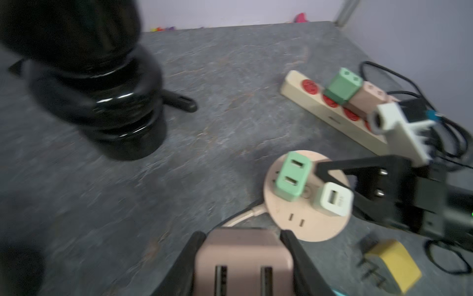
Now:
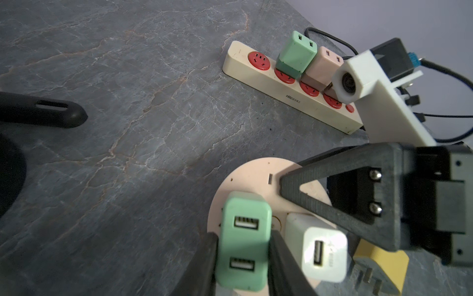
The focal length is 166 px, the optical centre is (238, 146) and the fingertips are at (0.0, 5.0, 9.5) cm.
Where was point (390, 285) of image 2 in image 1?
[393, 284]
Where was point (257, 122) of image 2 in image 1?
[300, 133]
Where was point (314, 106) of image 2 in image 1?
[353, 129]
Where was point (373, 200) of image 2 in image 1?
[378, 187]
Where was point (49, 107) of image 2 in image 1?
[183, 100]
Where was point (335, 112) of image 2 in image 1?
[373, 137]
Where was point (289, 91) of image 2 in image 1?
[331, 113]
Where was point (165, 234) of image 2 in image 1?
[227, 186]
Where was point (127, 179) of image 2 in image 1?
[211, 148]
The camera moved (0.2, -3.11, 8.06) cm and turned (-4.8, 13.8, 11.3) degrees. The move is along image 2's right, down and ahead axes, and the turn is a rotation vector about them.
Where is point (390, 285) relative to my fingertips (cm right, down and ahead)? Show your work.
Same point in image 1: (393, 284)
Lens distortion: small
Without the rotation = (393, 284) rotated by (4.8, -13.8, -11.3) degrees = (342, 220)
Parallax in y = 220 - 285 = -65 px
Pixels from centre = 220 - 146 = 74 px
Depth = (focal length × move down - pixels from centre × move ahead) / parallax = (166 × (-3.11) - 74 × 8.06) / (-65) = (-516.26 - 596.44) / (-65) = -1112.7 / (-65) = 17.1 cm
Right of the camera ≈ 15.7 cm
Down from the camera ≈ 13.5 cm
Offset = (right, down, depth) - fingertips = (15.7, 13.5, 17.1) - (0.0, 5.0, 9.5) = (15.7, 8.5, 7.6) cm
Is that point where the fingertips would close? no
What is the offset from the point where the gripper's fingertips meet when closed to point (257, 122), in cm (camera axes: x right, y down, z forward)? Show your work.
Same point in image 1: (300, 133)
Lens distortion: small
Without the rotation = (300, 133) rotated by (4.8, -13.8, -11.3) degrees = (253, 112)
Parallax in y = 112 - 122 = -10 px
Pixels from centre = 112 - 146 = -34 px
Depth = (focal length × move down - pixels from centre × move ahead) / parallax = (166 × (-3.11) - (-34) × 8.06) / (-10) = (-516.26 - (-274.04)) / (-10) = -242.22 / (-10) = 24.2 cm
Right of the camera ≈ 2.8 cm
Down from the camera ≈ -3.2 cm
Offset = (right, down, depth) - fingertips = (2.8, -3.2, 24.2) - (0.0, 5.0, 9.5) = (2.8, -8.2, 14.7) cm
Is that point where the fingertips would close? no
